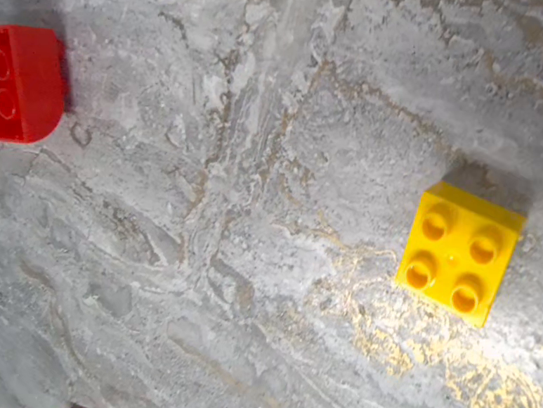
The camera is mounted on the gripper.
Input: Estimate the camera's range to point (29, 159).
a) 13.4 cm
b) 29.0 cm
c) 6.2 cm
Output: b) 29.0 cm
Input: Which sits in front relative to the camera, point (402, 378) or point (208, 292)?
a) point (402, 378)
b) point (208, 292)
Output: a) point (402, 378)
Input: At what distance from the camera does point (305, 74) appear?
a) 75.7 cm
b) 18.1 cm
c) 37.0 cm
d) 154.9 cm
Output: b) 18.1 cm
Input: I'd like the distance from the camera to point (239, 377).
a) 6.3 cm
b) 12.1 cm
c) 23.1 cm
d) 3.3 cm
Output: c) 23.1 cm
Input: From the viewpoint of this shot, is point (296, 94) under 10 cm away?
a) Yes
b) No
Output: b) No
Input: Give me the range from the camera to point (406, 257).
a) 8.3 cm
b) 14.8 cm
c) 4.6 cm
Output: b) 14.8 cm
